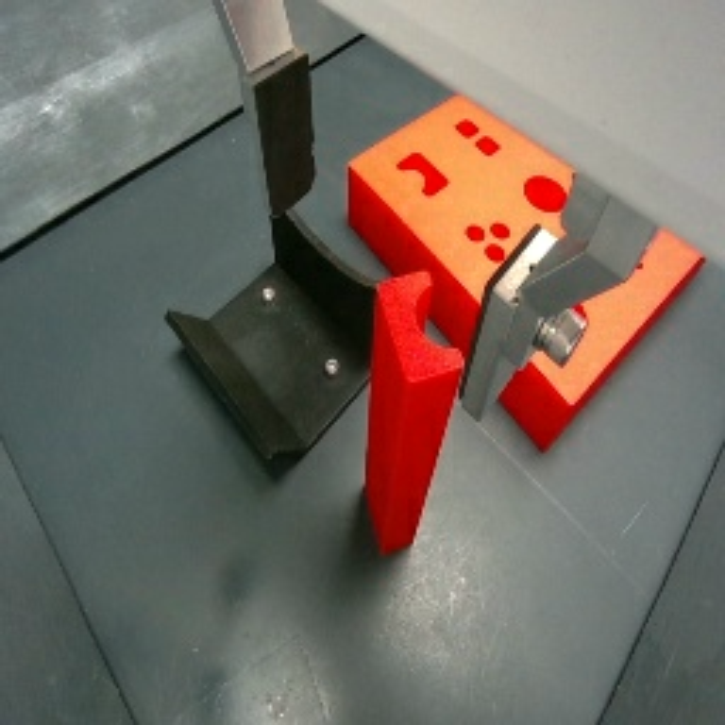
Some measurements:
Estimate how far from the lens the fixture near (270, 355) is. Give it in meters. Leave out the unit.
0.339
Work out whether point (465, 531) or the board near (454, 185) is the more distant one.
board near (454, 185)
